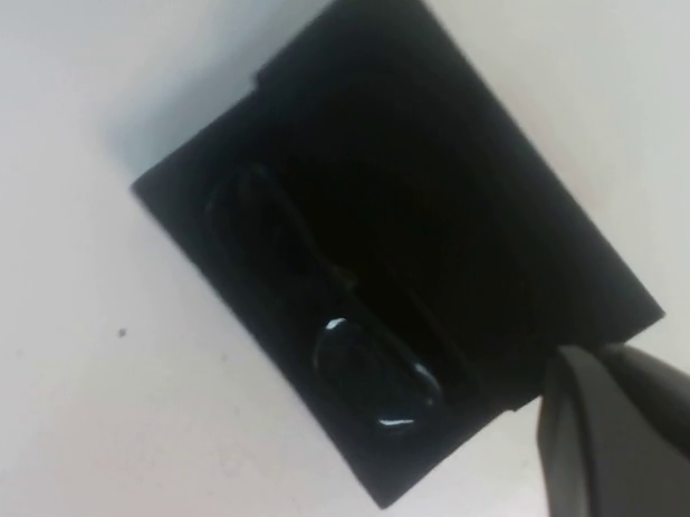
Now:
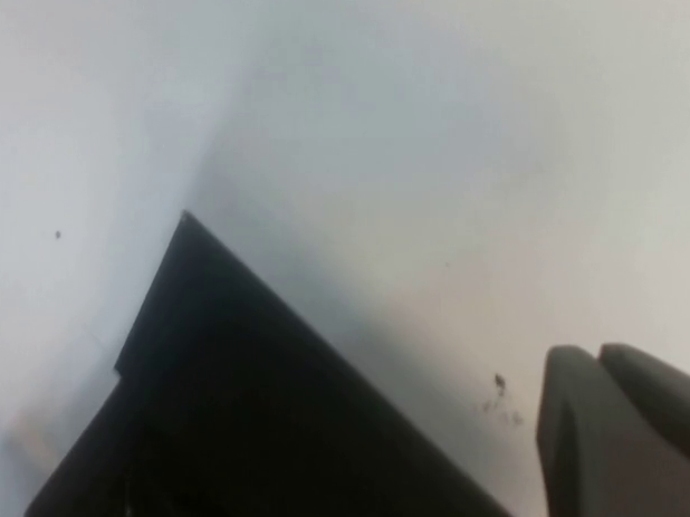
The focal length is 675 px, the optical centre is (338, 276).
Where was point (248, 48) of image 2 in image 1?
out of view
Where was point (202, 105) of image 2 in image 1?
out of view
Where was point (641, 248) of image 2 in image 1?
[646, 102]
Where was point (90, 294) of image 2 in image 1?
[170, 42]
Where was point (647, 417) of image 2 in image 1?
on the gripper
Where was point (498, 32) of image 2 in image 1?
out of view
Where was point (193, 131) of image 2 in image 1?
out of view
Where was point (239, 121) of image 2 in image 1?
out of view
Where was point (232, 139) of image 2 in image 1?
out of view
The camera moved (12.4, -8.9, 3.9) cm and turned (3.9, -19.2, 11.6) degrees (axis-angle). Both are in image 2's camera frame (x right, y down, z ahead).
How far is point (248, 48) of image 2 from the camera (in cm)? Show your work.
Match in image 1: out of view, so can't triangulate
Estimated depth ≈ 29.6 cm
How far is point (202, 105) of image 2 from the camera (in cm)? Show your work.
Match in image 1: out of view, so can't triangulate
Estimated depth ≈ 30.4 cm
